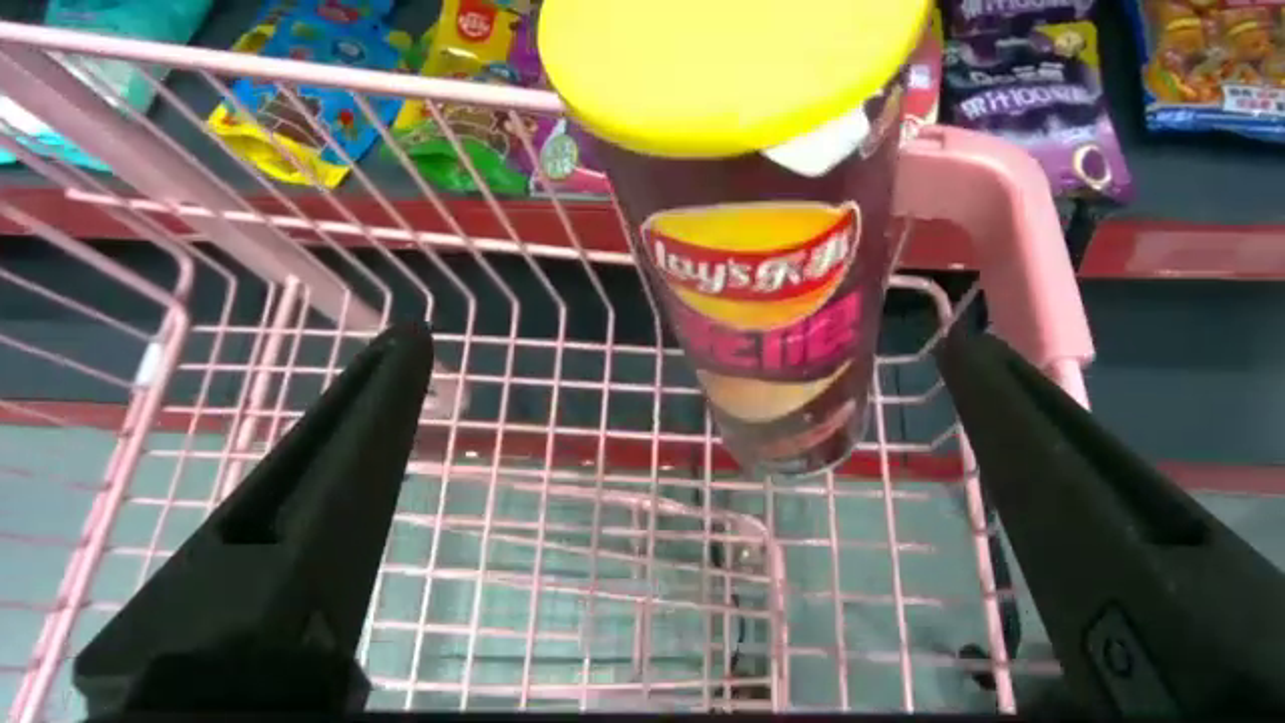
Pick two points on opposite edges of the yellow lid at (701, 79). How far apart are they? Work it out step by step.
Real size ≈ 5.4 cm
Opposite edges: (551, 79), (890, 79)
Size in the image = 890 - 551 = 339 px
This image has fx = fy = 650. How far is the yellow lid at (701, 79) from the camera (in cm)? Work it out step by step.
Distance from the camera = focal length × real size / size in the image = 650 × 5.4 / 339 = 10.4 cm
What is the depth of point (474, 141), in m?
0.453
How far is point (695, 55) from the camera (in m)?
0.103
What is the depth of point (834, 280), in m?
0.141
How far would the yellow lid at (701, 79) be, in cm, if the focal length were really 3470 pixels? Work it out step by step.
Distance from the camera = focal length × real size / size in the image = 3470 × 5.4 / 339 = 55.3 cm
